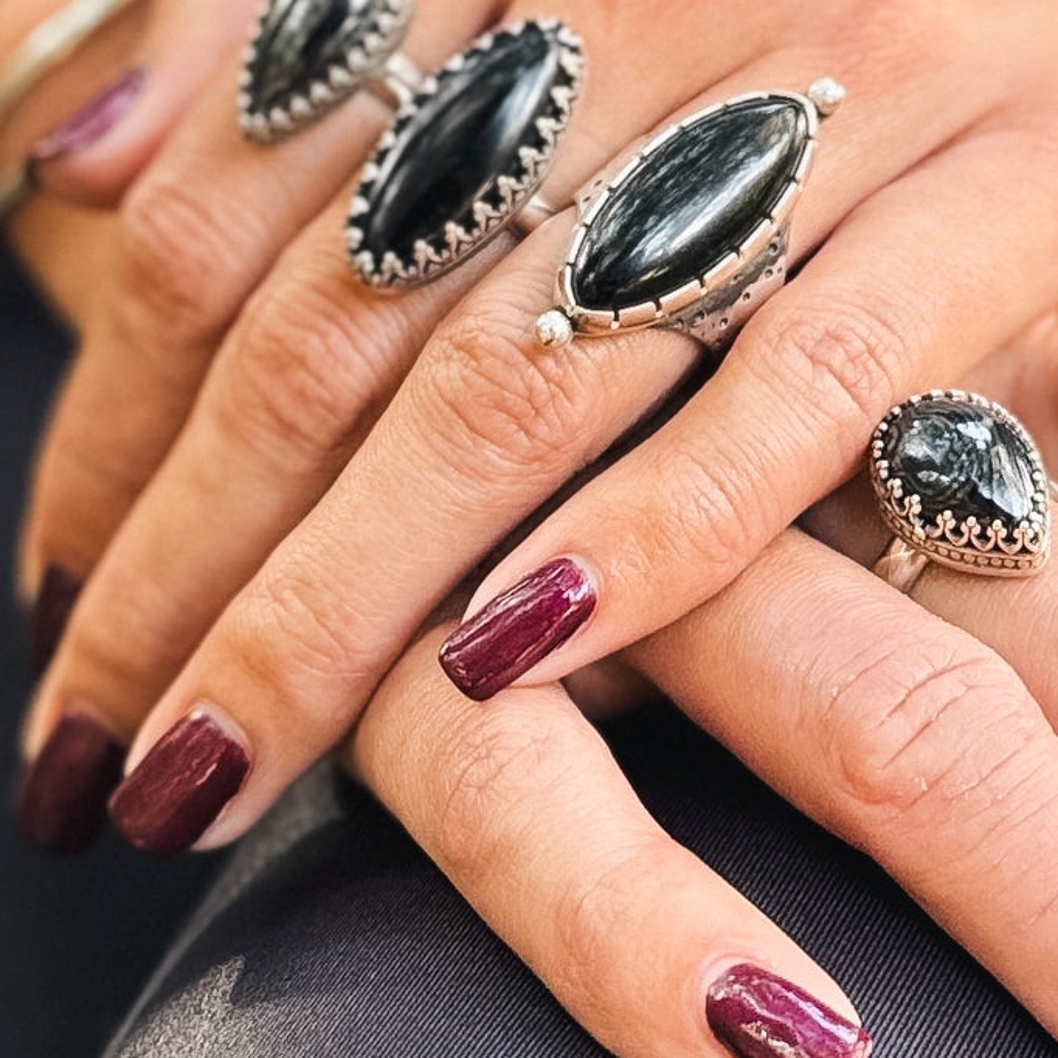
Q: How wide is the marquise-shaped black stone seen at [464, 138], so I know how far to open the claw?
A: Approximately 1.3cm.
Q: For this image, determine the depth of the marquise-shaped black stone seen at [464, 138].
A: Its depth is about 25.9cm.
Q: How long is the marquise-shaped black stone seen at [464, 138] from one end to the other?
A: 2.8cm end to end.
